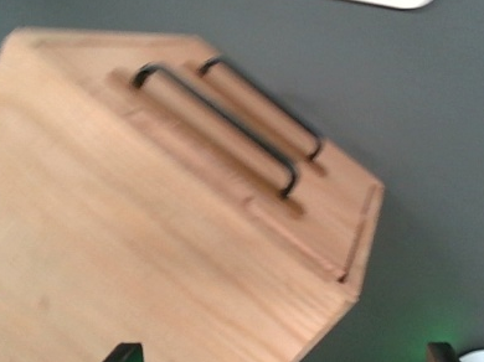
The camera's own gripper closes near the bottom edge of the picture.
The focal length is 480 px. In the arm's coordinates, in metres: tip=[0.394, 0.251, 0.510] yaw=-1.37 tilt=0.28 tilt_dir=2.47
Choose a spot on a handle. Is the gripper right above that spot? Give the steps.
Handle: pixel (153, 68)
Spot straight below the gripper: (387, 110)
Error right in the image ≈ -0.180 m
Error up in the image ≈ 0.074 m
Image right, in the arm's axes = (cos(yaw), sin(yaw)) = (cos(-1.37), sin(-1.37)) = (0.199, -0.980)
Image up, in the arm's axes = (-sin(yaw), cos(yaw)) = (0.980, 0.199)
Move = error right × image right + error up × image up = -0.180 × (0.199, -0.980) + 0.074 × (0.980, 0.199) = (0.037, 0.191) m
New position = tip + move = (0.394, 0.251) + (0.037, 0.191) = (0.431, 0.442) m
Distance to move = √(0.037² + 0.191²) = 0.195 m
Lined up (within 0.02 m)? 0.195 ≥ 0.02, so no
